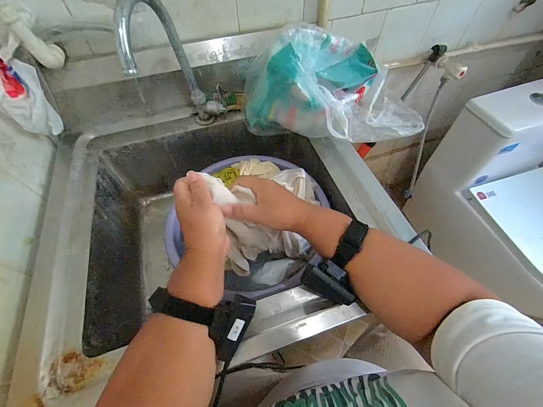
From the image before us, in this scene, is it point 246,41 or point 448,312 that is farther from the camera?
point 246,41

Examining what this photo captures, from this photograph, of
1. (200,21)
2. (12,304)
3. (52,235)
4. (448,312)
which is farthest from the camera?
(200,21)

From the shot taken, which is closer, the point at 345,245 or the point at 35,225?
the point at 345,245

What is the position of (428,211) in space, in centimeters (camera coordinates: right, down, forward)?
(65.7, 3.4, 102.7)

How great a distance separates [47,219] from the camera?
1.380 feet

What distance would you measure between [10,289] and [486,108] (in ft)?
3.607

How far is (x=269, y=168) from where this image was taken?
556 mm

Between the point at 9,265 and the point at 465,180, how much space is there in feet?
3.766

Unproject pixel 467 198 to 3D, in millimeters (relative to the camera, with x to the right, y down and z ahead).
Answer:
(675, -17, 846)

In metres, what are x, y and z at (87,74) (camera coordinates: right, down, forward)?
(-0.360, -0.253, 0.479)

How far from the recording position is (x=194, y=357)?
262mm

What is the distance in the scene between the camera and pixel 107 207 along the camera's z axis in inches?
19.83

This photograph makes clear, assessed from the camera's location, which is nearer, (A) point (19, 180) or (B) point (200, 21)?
(A) point (19, 180)

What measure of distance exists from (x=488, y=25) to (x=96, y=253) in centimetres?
114.5

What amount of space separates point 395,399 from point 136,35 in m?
0.696

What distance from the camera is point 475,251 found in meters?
0.875

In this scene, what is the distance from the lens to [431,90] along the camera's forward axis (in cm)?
84.0

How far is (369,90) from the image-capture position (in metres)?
0.514

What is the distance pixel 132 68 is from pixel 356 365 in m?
0.585

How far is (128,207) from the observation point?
1.922ft

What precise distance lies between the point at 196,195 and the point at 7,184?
321mm

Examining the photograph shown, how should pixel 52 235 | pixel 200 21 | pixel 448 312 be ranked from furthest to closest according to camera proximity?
pixel 200 21, pixel 52 235, pixel 448 312

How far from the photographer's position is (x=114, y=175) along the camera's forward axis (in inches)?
21.76
